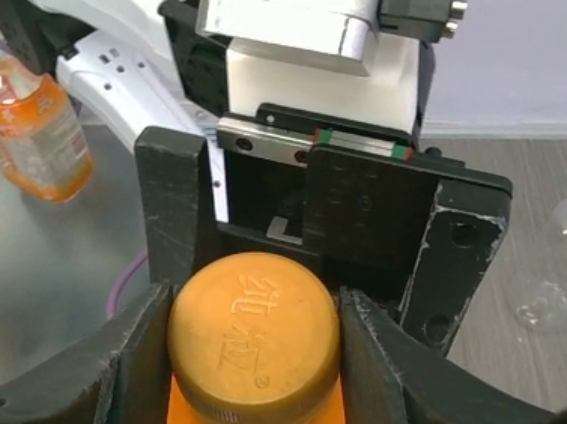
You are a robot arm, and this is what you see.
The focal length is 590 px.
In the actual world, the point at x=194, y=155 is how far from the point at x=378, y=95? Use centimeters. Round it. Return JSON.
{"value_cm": 6}

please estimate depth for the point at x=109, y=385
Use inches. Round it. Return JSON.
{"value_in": 3}

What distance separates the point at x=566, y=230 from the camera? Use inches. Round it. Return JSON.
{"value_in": 19}

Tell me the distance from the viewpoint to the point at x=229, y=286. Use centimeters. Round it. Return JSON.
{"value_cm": 13}

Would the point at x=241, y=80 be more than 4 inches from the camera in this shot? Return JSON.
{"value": true}

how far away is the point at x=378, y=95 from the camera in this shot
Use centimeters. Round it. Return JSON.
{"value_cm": 17}

